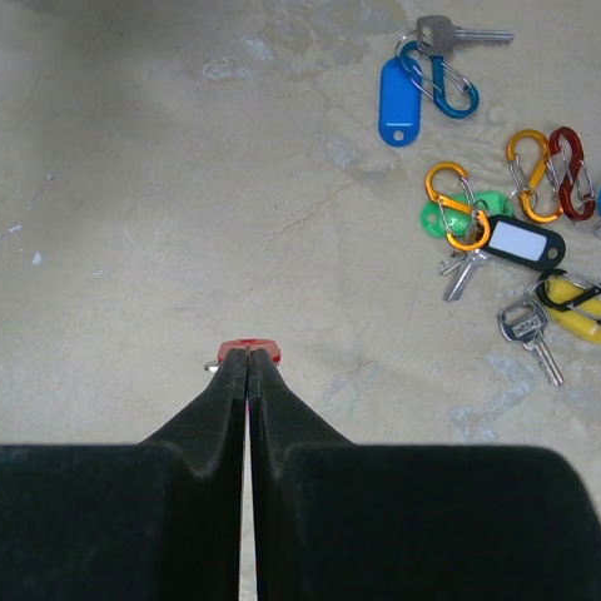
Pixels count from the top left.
Q1. Estimate the actual length of the blue tag seen at 400,97. (in mm) Tell me briefly.
A1. I'd say 42 millimeters.

Q2. Would a ruler show the blue tag seen at 400,97 as wider than 10 millimeters?
A2. Yes.

